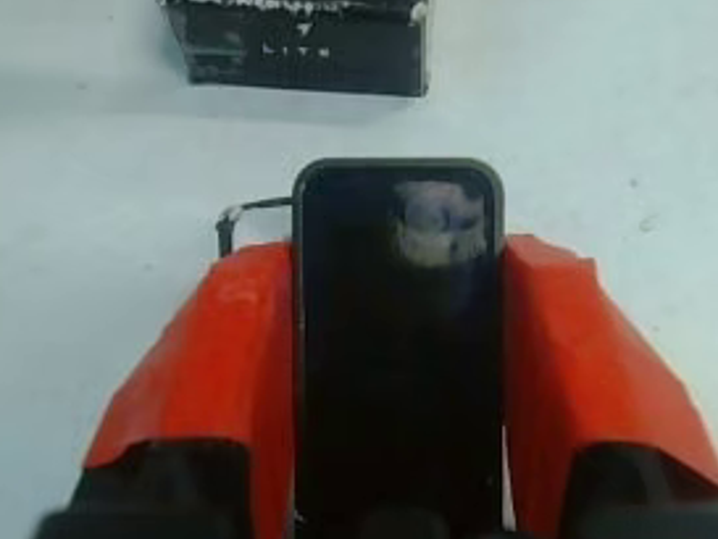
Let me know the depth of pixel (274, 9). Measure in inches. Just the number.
6.4
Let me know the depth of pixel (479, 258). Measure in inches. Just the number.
4.4
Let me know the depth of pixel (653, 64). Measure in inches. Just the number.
7.2
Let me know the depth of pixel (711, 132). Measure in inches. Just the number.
6.8
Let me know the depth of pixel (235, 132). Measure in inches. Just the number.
7.0
